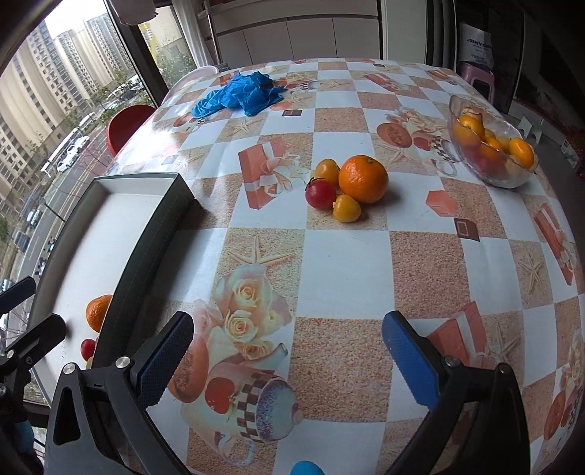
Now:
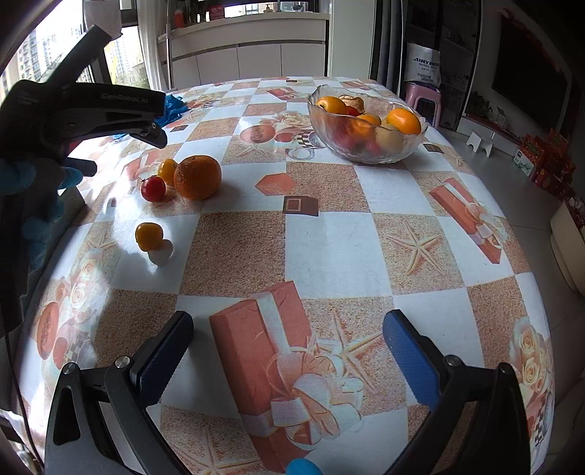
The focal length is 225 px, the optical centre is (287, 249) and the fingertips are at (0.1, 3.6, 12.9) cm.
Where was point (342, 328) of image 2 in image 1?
[501, 335]
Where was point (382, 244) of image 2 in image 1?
[516, 268]
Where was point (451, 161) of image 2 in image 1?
[542, 183]
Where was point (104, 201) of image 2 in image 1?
[232, 199]
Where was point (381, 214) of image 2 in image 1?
[513, 240]
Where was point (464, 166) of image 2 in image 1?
[550, 190]
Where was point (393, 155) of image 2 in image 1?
[513, 180]
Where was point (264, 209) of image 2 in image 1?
[444, 231]
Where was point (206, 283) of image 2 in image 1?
[418, 306]
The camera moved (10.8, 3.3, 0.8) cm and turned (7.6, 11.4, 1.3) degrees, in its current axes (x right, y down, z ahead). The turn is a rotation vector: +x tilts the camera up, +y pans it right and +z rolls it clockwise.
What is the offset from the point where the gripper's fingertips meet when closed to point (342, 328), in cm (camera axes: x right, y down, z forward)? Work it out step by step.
Same point in image 1: (501, 335)
Lens distortion: too large to triangulate
Depth by eye ≈ 11.0 cm
Right of the camera ≈ 2.9 cm
Down from the camera ≈ 4.1 cm
From the fingertips = (right, down, depth) - fingertips = (2.9, 4.1, 11.0) - (0.1, 3.6, 12.9) = (2.8, 0.5, -1.9) cm
Is that point where the fingertips would close? maybe
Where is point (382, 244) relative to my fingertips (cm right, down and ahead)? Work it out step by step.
Same point in image 1: (516, 268)
Lens distortion: too large to triangulate
Depth by eye ≈ 14.0 cm
Right of the camera ≈ 6.3 cm
Down from the camera ≈ -0.3 cm
From the fingertips = (right, down, depth) - fingertips = (6.3, -0.3, 14.0) - (0.1, 3.6, 12.9) = (6.2, -3.9, 1.1) cm
Is that point where the fingertips would close? no
